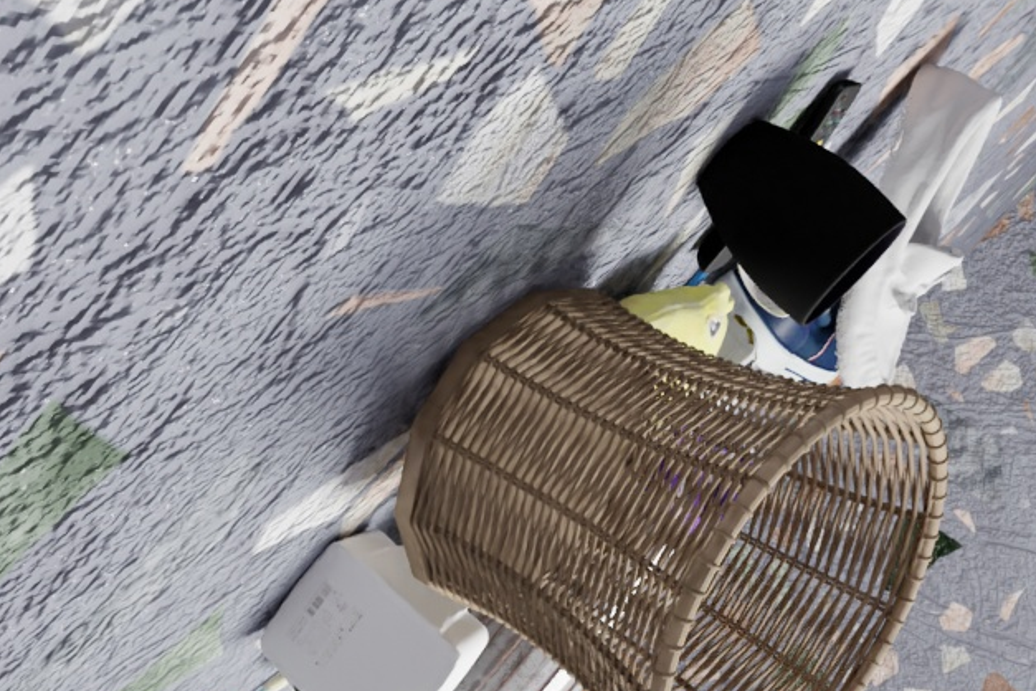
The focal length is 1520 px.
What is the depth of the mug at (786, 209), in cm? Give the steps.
Edges: (724, 141), (860, 278)
True size across the line of sight ≈ 11.1 cm
Size in pixels = √((860 − 724)² + (278 − 141)²) = 193 px
Distance from the camera = focal length × true size ÷ size in pixels = 1520 × 11.1 ÷ 193 = 87.4 cm
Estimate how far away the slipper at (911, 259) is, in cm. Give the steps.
Edges: (962, 74), (869, 386)
True size across the line of sight ≈ 24.3 cm
Size in pixels = √((962 − 869)² + (386 − 74)²) = 326 px
Distance from the camera = focal length × true size ÷ size in pixels = 1520 × 24.3 ÷ 326 = 113.3 cm
